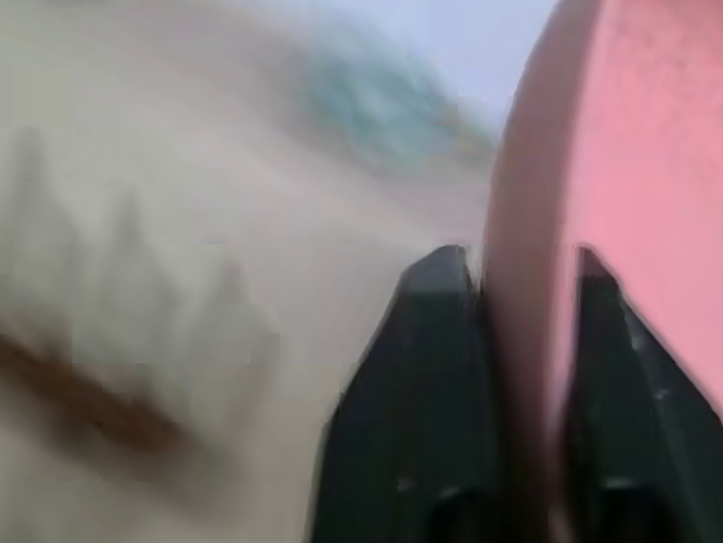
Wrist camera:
(1) What distance separates pixel (601, 308) from the camera?
Solution: The camera is 70 mm from pixel (601, 308).
(2) How far away from the viewer does pixel (32, 412) sit?
Solution: Around 304 mm.
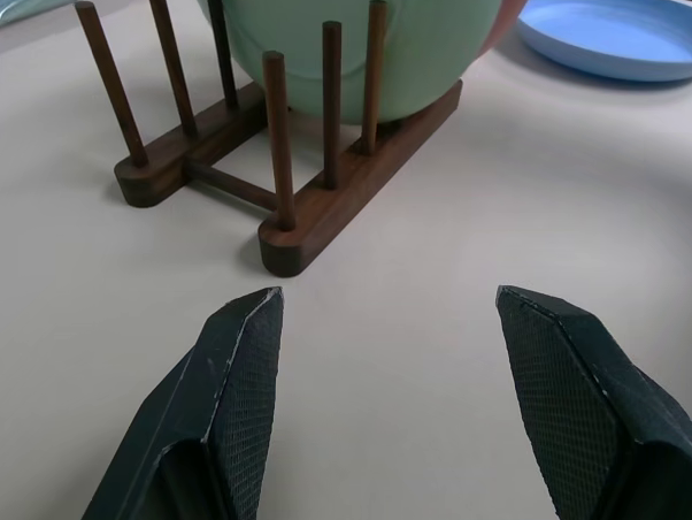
(3) What distance separates pixel (283, 152) from the camera?
Solution: The camera is 183 mm from pixel (283, 152).
(4) How far away from the viewer does pixel (606, 407) sit?
Solution: Around 62 mm.
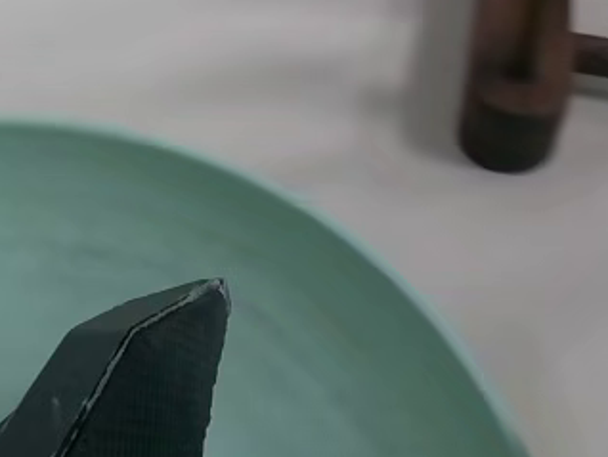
(5) What distance separates pixel (236, 83) from the camera?
Solution: The camera is 182 mm from pixel (236, 83).
(6) How far away from the viewer does the green plate near (348, 408) sit?
Solution: Around 128 mm.
